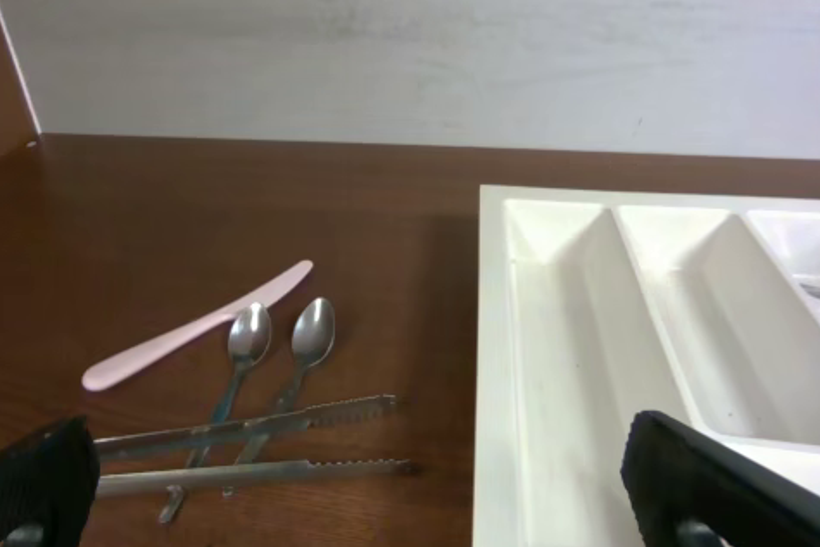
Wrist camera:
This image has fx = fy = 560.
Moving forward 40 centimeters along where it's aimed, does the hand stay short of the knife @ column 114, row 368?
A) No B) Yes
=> A) No
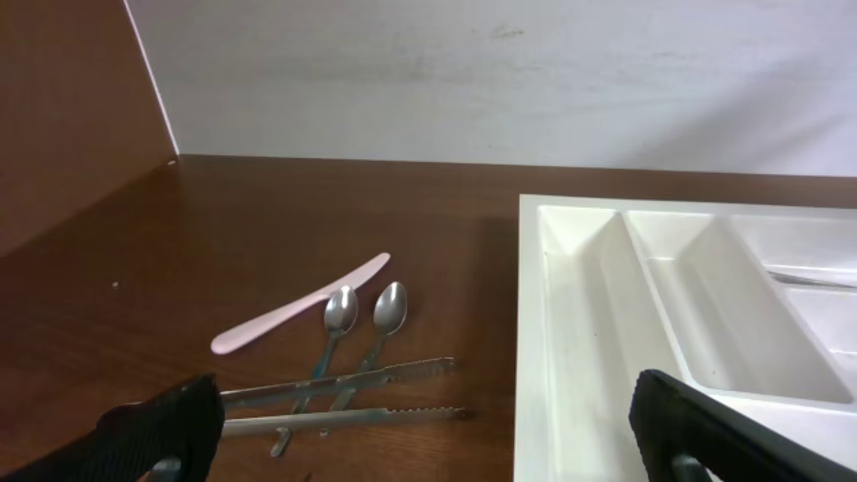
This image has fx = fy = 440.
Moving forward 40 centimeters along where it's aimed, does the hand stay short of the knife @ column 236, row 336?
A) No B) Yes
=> A) No
